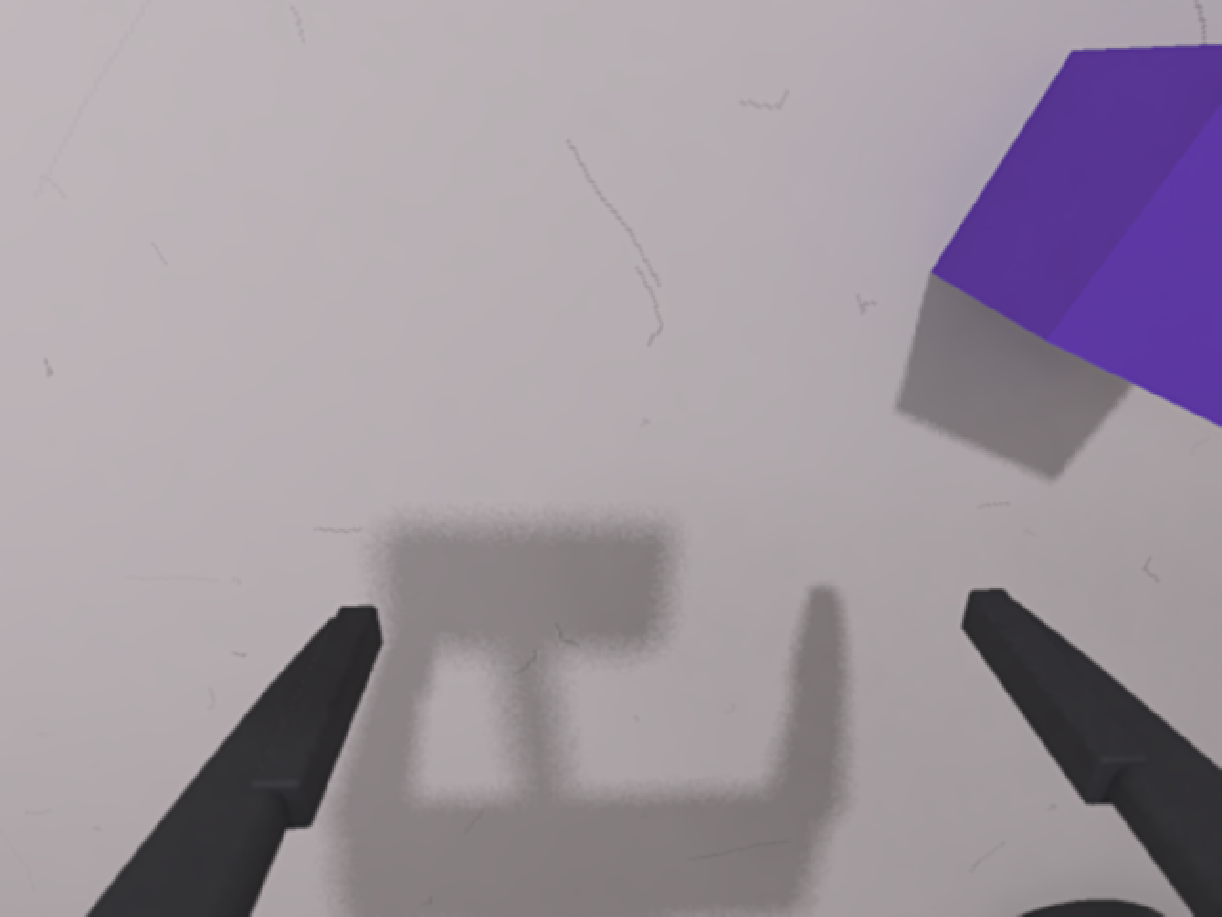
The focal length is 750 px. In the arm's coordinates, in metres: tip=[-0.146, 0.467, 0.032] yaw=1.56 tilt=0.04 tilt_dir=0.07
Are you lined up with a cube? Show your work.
Cube: at (1112, 220)
Where the gripper would land: (647, 443)
Error right in the picture ≈ 0.072 m
Error up in the picture ≈ 0.061 m
Picture right, in the arm's axes = (cos(yaw), sin(yaw)) = (cos(1.56), sin(1.56)) = (0.011, 1.000)
Picture up, in the arm's axes = (-sin(yaw), cos(yaw)) = (-1.000, 0.011)
Move = error right × picture right + error up × picture up = 0.072 × (0.011, 1.000) + 0.061 × (-1.000, 0.011) = (-0.060, 0.073) m
Goal = tip + move = (-0.146, 0.467) + (-0.060, 0.073) = (-0.206, 0.540) m
Distance to move = √((-0.060)² + 0.073²) = 0.094 m
Lined up (within 0.02 m)? 0.094 ≥ 0.02, so no
